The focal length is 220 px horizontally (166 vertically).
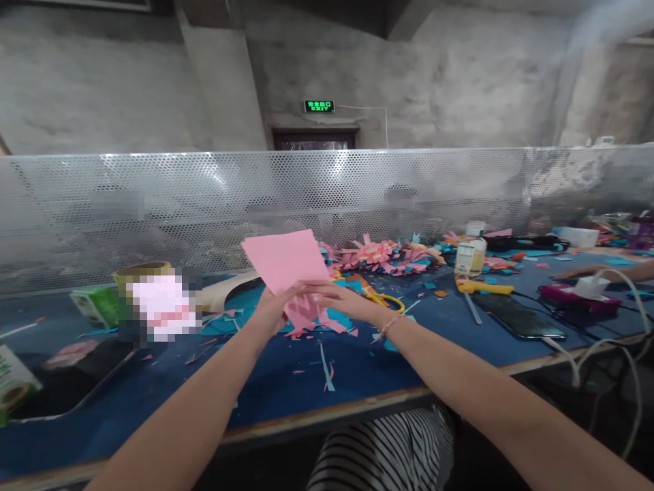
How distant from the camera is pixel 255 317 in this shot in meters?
0.317

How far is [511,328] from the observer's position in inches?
14.54

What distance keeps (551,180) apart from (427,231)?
22.19 inches

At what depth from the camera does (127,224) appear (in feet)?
3.817

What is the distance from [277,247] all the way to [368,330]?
258 millimetres

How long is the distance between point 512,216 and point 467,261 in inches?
24.71

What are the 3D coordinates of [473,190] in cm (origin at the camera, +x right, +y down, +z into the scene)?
(67.2, -32.9, 99.0)

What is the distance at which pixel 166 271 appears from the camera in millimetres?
418

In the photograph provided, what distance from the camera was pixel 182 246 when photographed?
45.03 inches

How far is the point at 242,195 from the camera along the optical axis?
123.2 centimetres

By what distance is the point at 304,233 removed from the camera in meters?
0.430

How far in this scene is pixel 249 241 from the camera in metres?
0.362

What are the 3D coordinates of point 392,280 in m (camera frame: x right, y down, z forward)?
(0.185, 0.131, 0.612)

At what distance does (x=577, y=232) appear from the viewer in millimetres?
803

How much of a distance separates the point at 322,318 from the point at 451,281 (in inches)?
14.46

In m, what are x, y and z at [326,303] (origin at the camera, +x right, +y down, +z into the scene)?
(-0.001, 0.116, 0.329)
